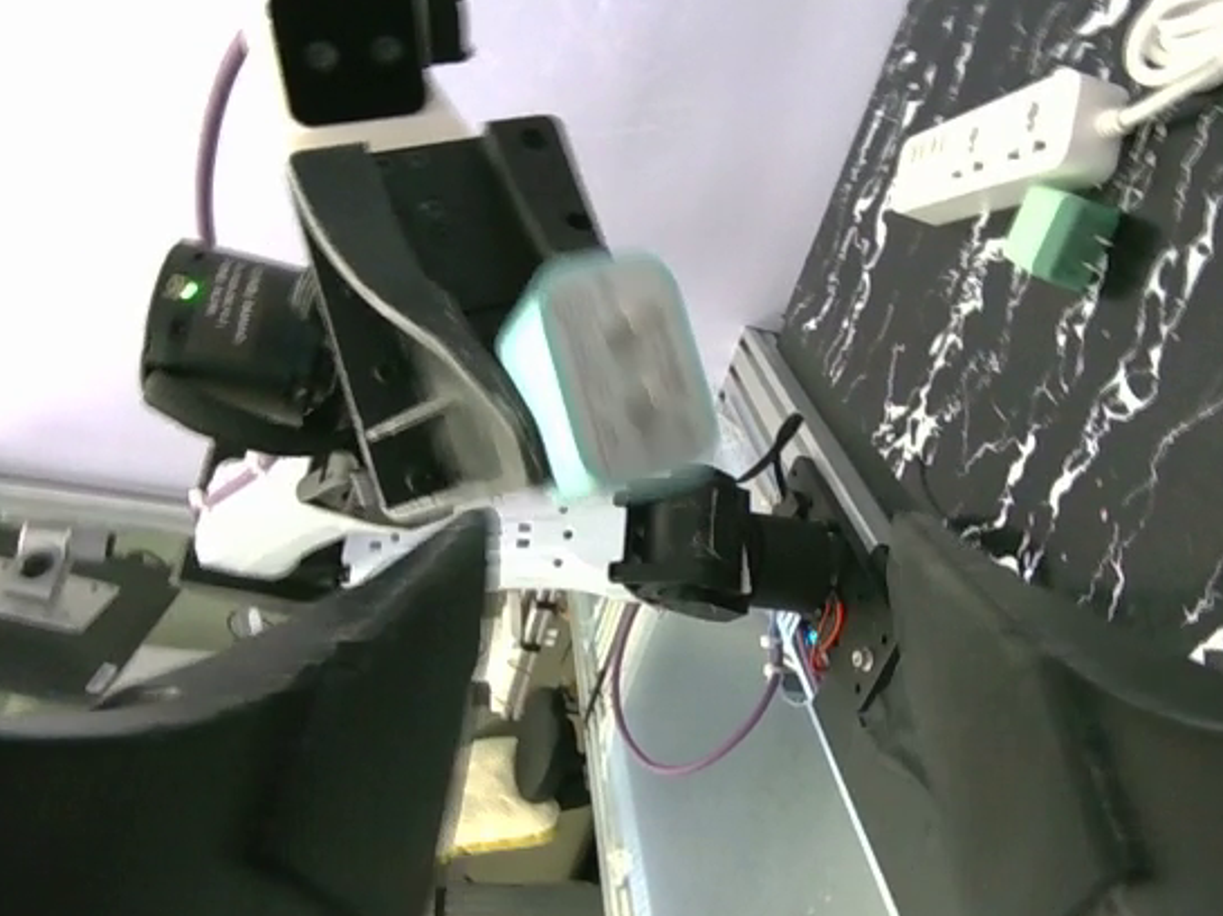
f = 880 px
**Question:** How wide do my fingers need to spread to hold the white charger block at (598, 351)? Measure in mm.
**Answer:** The white charger block at (598, 351): about 34mm.

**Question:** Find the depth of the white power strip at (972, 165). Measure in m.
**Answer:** 0.488m.

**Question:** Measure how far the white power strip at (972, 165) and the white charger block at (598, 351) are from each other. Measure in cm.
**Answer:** roughly 39.9cm

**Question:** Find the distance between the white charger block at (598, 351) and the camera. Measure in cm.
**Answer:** It's 15.0cm away.

